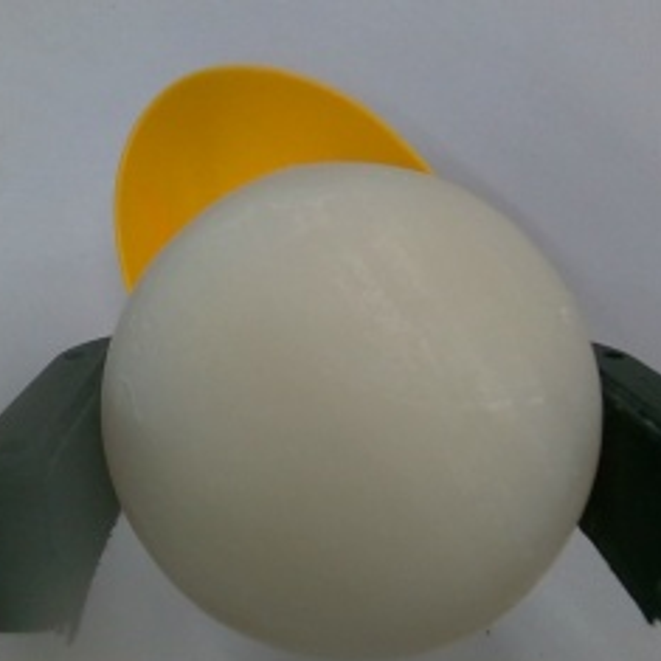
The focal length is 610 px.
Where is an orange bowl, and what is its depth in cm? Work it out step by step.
Position in the image: (237, 139)
Edges: (115, 200), (358, 103)
Span in pixels = √((358 − 115)² + (200 − 103)²) = 262 px
Physical span ≈ 6.8 cm
Depth = focal length × physical span ÷ span in pixels = 610 × 6.8 ÷ 262 = 15.8 cm
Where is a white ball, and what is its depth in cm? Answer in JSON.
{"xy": [350, 409], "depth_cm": 6.7}
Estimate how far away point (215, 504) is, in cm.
7.1
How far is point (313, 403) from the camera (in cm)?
6.8
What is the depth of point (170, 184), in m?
0.166
